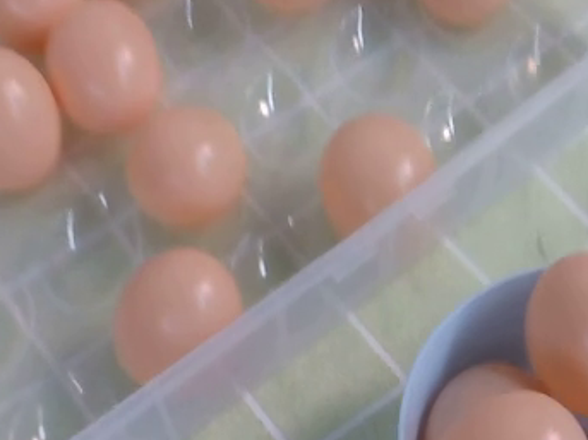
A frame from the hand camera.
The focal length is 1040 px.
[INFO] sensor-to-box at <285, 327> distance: 33.5 cm
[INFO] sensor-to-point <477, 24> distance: 43.8 cm
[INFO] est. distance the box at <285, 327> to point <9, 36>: 17.4 cm
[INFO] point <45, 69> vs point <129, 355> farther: Point <45, 69>
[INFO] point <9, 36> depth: 41.8 cm
